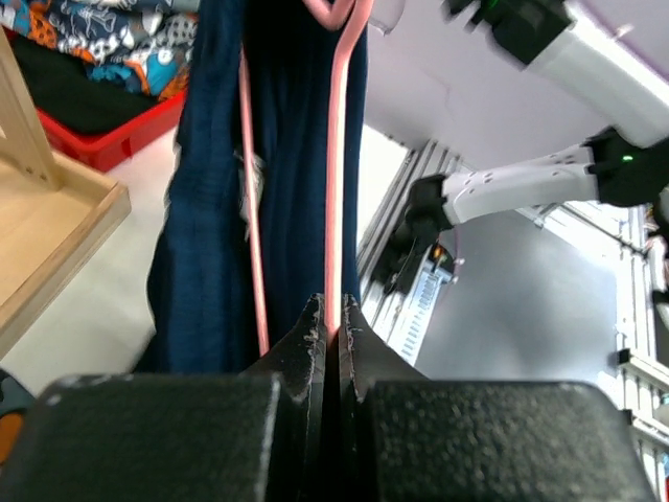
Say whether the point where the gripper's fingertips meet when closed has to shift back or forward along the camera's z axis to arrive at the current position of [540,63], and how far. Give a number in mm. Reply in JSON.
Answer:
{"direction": "forward", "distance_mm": 245}

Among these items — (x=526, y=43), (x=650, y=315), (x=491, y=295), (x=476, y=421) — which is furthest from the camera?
(x=650, y=315)

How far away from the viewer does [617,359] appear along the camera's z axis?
29.67 inches

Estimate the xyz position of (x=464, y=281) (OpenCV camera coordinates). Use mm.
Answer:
(231, 53, 730)

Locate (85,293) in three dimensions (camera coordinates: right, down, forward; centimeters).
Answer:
(-32.7, 5.4, 52.2)

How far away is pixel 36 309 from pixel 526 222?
0.871 metres

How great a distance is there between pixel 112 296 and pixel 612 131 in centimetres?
66.3

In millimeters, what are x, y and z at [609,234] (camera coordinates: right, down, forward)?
(641, -40, 940)

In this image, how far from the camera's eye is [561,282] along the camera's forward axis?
809mm

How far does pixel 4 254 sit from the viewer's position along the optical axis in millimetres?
511

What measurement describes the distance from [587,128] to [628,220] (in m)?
0.378

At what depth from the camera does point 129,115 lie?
25.61 inches

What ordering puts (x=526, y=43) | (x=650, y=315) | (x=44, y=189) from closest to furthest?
(x=526, y=43), (x=44, y=189), (x=650, y=315)

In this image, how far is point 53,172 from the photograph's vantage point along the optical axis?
0.550 metres

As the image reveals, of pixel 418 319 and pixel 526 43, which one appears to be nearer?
pixel 526 43

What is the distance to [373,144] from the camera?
0.856m

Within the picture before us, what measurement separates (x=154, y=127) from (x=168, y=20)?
0.672ft

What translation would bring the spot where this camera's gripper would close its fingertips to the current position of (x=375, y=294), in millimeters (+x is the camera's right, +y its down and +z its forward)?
(65, 50, 509)

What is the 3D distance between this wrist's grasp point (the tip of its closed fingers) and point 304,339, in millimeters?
51

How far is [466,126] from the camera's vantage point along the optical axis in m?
0.854

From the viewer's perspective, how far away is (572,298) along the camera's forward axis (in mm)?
796

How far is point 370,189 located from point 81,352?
0.536 metres

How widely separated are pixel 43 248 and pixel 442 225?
1.829 feet

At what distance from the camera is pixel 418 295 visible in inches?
26.86

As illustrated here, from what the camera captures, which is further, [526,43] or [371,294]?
[371,294]

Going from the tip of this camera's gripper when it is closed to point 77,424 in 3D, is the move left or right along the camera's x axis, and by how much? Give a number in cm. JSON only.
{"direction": "left", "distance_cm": 1.8}

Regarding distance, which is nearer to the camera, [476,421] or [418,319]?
[476,421]
